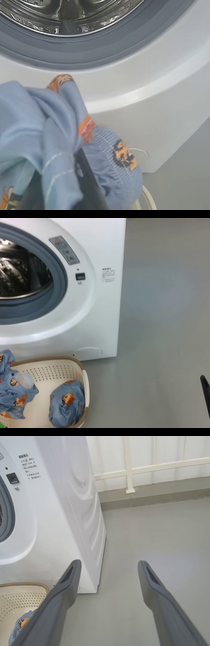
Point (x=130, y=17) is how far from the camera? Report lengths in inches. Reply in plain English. The range from the camera to point (x=130, y=17) is 11.3 inches.
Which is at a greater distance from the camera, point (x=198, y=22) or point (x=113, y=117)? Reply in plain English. Comparing point (x=113, y=117) and point (x=198, y=22), the more distant object is point (x=113, y=117).
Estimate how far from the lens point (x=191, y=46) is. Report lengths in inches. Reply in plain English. In camera coordinates, point (x=191, y=46) has a depth of 12.2 inches.
